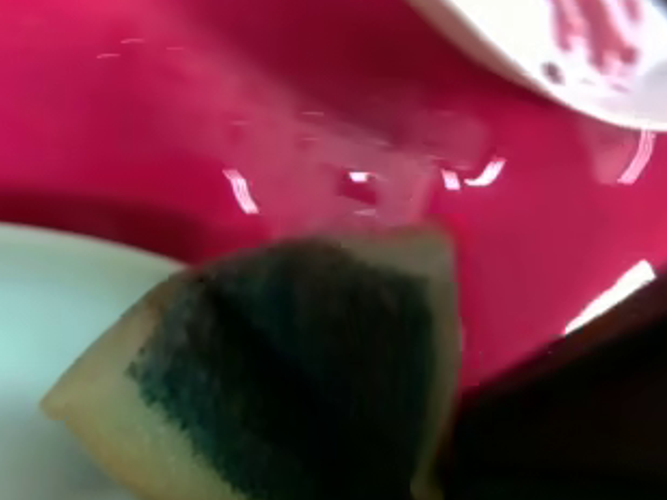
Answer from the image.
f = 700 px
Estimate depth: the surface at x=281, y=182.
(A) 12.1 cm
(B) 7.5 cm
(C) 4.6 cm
(A)
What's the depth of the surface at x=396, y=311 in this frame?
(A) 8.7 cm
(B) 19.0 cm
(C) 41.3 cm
(A)
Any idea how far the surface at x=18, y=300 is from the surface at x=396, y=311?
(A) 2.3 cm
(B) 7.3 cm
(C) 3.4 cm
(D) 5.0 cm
(D)
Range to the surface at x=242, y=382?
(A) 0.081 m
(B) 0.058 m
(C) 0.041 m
(A)
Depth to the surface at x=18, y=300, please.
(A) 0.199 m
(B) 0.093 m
(B)
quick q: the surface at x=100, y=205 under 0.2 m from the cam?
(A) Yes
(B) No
(A)
